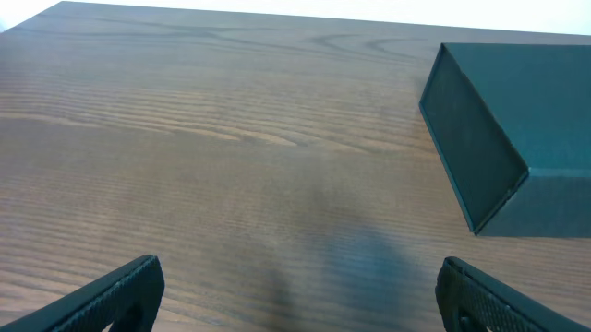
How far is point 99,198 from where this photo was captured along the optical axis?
26.9cm

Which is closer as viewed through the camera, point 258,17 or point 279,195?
point 279,195

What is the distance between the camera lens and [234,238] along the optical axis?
245mm

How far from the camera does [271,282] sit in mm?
221

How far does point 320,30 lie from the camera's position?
1.691ft

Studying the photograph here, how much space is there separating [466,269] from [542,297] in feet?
0.660

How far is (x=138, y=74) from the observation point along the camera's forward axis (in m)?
0.411

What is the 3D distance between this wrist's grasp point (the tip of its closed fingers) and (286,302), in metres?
0.133

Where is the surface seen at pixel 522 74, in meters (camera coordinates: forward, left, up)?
(0.268, -0.203, 0.084)

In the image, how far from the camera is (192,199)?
27.1 cm

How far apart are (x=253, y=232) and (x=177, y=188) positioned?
8.8cm

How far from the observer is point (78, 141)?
318mm

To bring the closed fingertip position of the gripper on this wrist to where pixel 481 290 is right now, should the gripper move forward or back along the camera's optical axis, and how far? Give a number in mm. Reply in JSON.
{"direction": "back", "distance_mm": 23}

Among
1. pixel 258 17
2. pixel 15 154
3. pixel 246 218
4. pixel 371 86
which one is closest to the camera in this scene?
pixel 246 218

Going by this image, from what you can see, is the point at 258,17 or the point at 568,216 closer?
the point at 568,216

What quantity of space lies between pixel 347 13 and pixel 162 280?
589mm

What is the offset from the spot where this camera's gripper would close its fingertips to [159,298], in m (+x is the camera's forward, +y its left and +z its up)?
(0.001, 0.044, -0.009)

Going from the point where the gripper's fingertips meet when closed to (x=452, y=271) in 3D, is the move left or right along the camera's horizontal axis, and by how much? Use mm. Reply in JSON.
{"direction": "right", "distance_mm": 46}

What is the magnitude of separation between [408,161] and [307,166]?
10.5 cm

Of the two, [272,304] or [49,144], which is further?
[49,144]

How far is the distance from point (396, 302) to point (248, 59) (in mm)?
373

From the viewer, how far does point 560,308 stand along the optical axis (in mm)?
212

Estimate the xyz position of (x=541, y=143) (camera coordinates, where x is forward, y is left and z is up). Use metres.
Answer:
(0.208, -0.171, 0.016)

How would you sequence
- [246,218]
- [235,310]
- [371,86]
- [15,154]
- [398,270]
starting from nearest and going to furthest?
[235,310] → [398,270] → [246,218] → [15,154] → [371,86]

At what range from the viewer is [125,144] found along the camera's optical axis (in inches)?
12.48

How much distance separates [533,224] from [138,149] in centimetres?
36.7

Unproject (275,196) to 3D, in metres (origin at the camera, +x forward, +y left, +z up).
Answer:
(0.274, 0.020, -0.027)
